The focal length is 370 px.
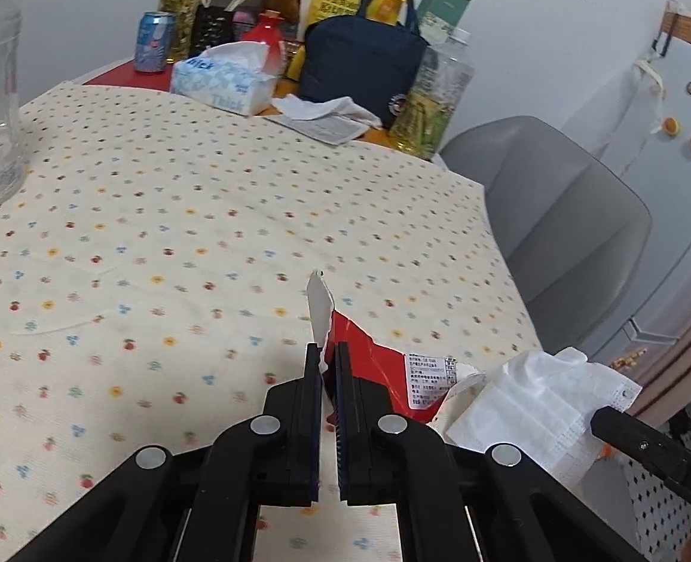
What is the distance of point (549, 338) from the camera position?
0.560 metres

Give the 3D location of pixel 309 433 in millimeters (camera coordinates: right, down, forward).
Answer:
(-8, 36, 80)

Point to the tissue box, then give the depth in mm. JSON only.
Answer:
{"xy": [224, 85], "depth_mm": 430}

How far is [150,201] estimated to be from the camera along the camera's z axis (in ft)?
0.922

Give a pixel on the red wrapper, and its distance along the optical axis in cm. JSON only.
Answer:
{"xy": [387, 364], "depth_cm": 15.4}

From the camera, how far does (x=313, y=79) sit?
1.868 feet

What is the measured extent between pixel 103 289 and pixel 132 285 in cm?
2.1

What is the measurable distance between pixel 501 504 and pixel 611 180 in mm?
744

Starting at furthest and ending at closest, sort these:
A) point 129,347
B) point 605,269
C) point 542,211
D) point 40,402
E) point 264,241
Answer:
point 542,211 → point 605,269 → point 264,241 → point 129,347 → point 40,402

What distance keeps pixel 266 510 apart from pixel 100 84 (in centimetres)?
62.7

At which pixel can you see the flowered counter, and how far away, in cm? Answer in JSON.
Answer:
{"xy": [133, 213], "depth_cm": 26.4}

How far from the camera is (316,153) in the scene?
0.452m

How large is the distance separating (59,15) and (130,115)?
31.49 inches

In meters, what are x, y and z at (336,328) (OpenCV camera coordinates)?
(-0.003, 0.018, 0.136)

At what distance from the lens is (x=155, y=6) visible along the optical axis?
657mm

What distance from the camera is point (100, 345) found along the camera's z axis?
0.180 m

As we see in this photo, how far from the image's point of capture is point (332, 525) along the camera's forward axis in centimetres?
16.1

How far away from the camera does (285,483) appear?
0.218 ft

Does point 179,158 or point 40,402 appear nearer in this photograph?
point 40,402

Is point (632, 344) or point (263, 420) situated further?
point (632, 344)
